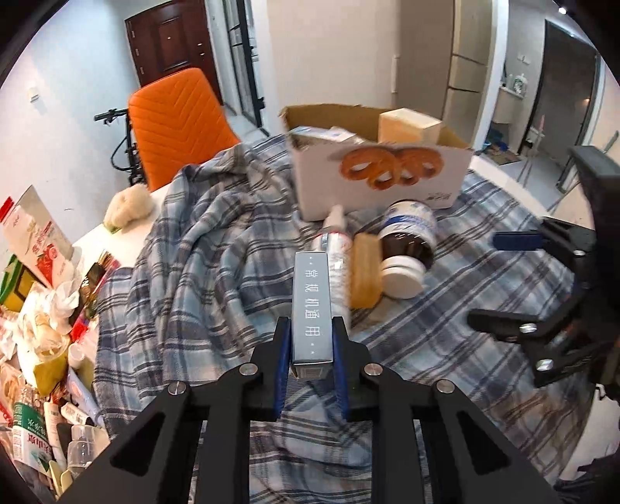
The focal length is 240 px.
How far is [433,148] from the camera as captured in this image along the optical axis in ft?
0.661

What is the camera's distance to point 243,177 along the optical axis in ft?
1.102

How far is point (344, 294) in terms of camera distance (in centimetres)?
17.2

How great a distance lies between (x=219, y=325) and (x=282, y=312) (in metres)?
0.059

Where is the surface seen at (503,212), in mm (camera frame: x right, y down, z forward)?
(303, -78, 275)

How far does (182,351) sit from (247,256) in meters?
0.110

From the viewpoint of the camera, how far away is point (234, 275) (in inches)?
8.35

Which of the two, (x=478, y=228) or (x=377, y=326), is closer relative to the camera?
(x=377, y=326)

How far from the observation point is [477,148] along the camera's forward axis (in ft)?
5.612

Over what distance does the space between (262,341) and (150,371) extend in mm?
112

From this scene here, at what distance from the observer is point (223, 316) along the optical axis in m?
0.198

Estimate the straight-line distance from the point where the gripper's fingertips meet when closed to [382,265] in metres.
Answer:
0.086

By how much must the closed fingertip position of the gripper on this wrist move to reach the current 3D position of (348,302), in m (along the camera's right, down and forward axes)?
(0.028, -0.005, 0.041)

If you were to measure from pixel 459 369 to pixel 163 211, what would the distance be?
0.366 m

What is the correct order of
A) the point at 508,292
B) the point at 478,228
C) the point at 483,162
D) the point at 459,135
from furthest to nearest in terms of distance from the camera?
the point at 459,135, the point at 483,162, the point at 478,228, the point at 508,292

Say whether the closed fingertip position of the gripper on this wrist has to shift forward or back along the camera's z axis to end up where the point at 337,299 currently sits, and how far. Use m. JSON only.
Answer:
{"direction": "forward", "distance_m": 0.037}

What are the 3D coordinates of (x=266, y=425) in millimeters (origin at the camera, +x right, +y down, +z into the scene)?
(-31, 117, 139)

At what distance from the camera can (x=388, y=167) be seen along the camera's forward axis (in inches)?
8.62

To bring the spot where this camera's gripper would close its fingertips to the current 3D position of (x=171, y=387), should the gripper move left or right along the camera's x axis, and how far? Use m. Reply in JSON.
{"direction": "left", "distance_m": 0.046}

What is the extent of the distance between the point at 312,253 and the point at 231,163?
24.5 cm

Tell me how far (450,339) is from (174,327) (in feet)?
0.775

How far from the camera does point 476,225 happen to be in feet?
0.850

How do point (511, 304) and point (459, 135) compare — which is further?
point (459, 135)

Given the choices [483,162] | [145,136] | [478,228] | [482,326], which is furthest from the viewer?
[145,136]

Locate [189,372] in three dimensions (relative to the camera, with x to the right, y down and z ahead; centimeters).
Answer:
(-9.5, 8.7, 15.6)

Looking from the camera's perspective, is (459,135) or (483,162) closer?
(483,162)

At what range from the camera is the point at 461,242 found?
9.15 inches
